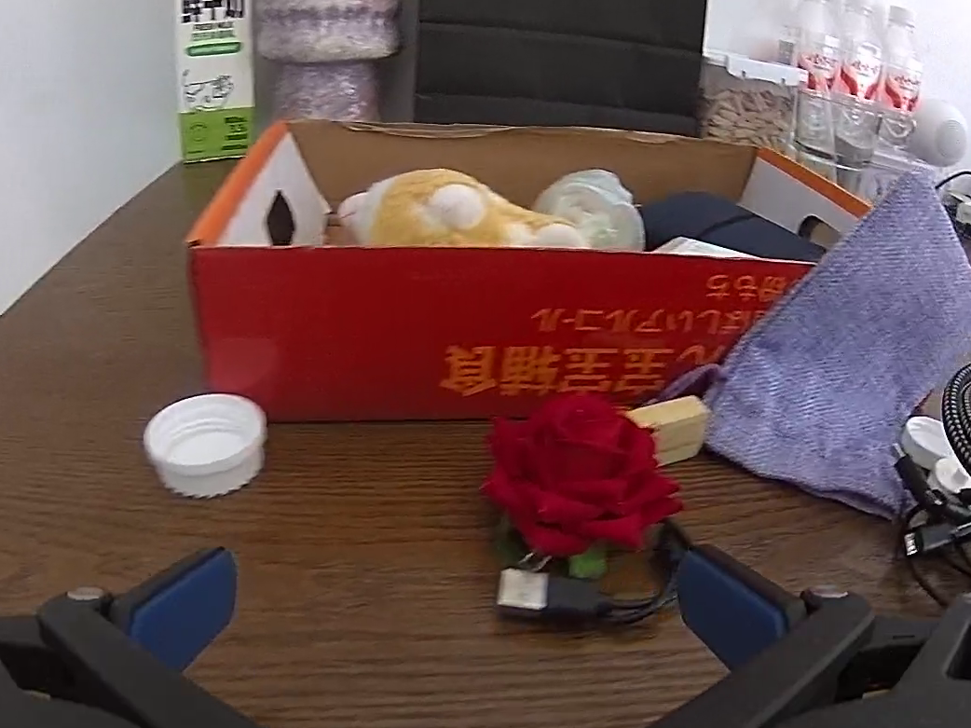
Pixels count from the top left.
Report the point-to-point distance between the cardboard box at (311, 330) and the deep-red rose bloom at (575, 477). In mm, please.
104 millimetres
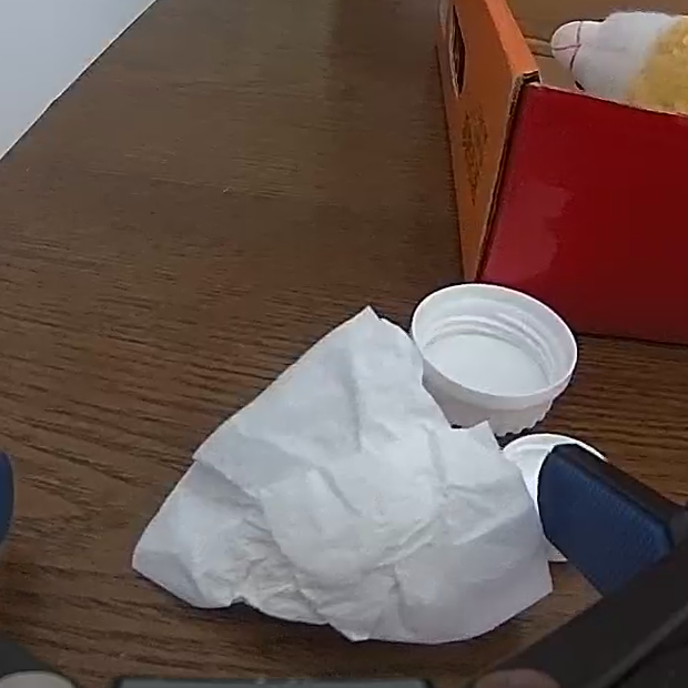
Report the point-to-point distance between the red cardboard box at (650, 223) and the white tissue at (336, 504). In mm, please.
115 millimetres
